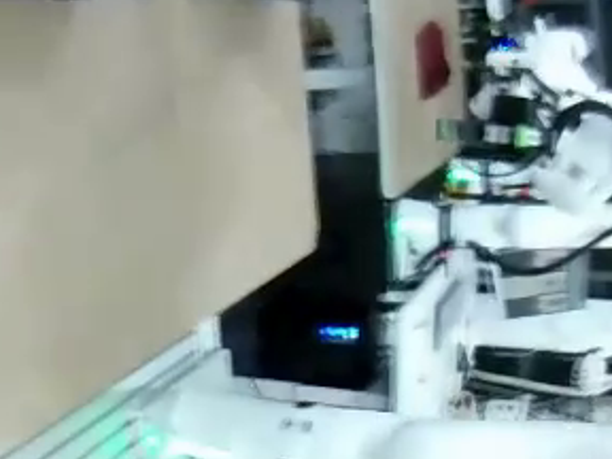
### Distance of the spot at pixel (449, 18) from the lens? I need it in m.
2.709 metres

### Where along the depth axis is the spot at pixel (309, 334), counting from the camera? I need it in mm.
2878 millimetres

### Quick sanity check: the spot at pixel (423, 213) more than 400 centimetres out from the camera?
no

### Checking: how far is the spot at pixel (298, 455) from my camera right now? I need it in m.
0.892 metres

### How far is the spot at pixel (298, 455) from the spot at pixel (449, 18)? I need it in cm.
215.8 centimetres

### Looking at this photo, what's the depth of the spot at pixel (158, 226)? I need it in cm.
69.1 centimetres

